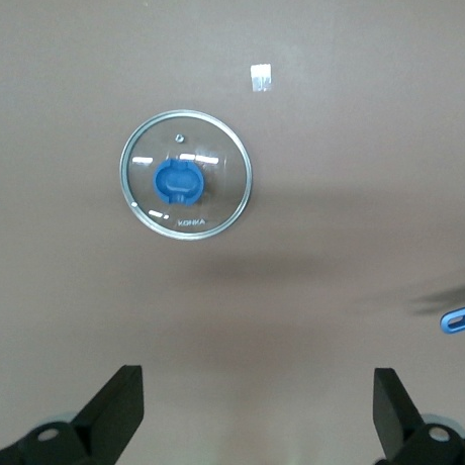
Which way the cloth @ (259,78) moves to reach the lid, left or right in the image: left.
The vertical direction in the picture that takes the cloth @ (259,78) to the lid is down.
